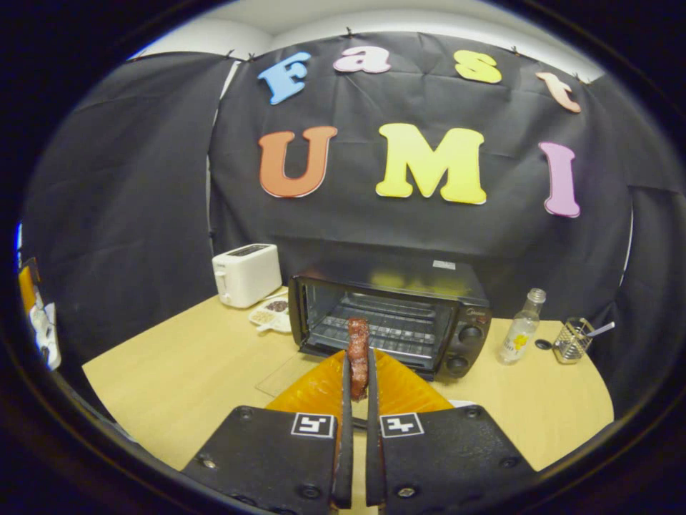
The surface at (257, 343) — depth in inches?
19.1
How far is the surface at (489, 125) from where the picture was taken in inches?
20.4
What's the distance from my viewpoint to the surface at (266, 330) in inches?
21.2
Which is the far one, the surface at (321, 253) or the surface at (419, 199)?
surface at (321, 253)
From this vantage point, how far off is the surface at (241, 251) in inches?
29.0
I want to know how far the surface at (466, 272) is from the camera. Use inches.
17.3
